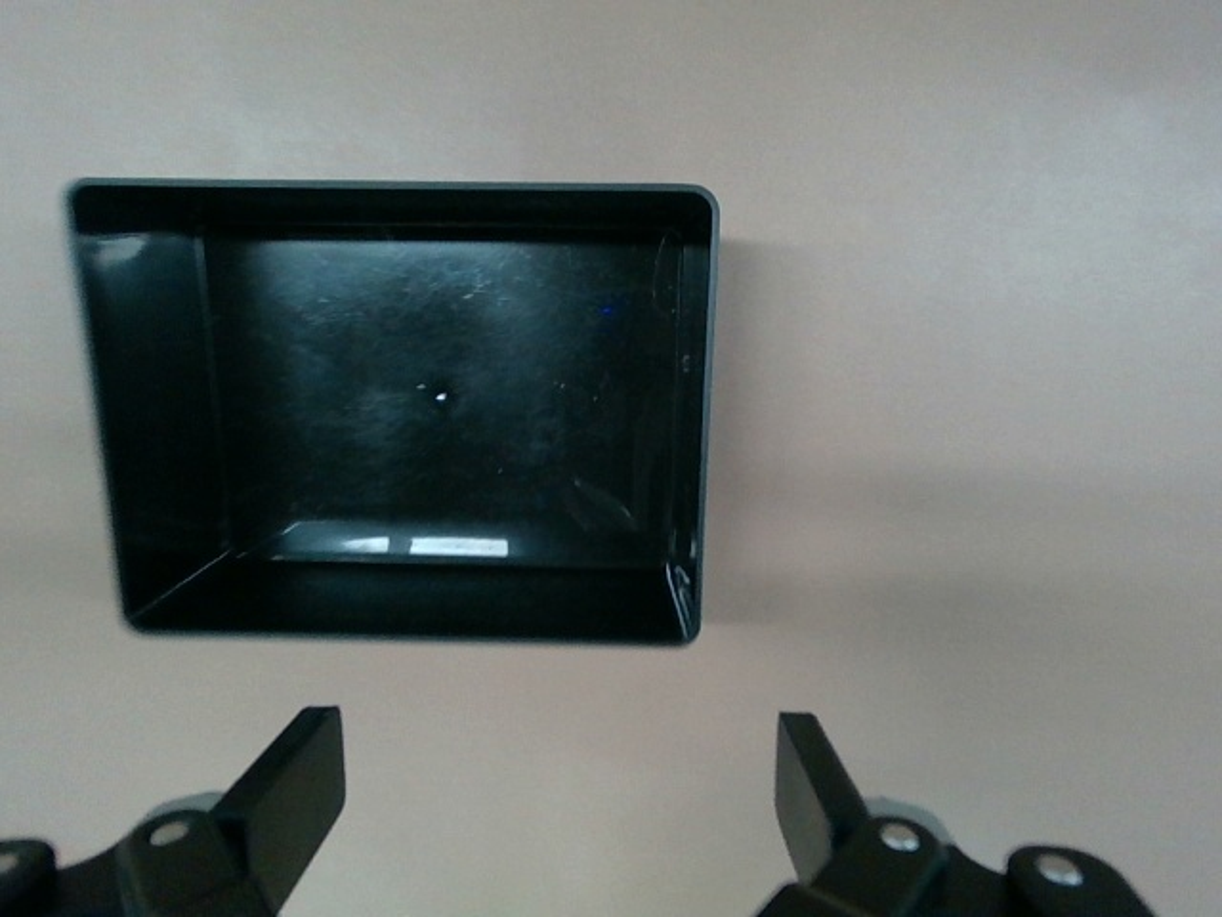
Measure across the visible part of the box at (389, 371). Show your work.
Physical span ~ 24.1 cm
Edge pixels: (387, 637), (392, 184)
Span in the image = sqrt((392 - 387)**2 + (637 - 184)**2) = 453 px
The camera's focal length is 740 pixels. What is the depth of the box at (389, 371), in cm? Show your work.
Depth = focal length * physical span / span in the image = 740 * 24.1 / 453 = 39.4 cm
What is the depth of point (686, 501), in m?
0.45
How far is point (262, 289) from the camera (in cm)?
46.5
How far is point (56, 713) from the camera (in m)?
0.53
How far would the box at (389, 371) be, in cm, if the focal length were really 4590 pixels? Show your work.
Depth = focal length * physical span / span in the image = 4590 * 24.1 / 453 = 244.2 cm
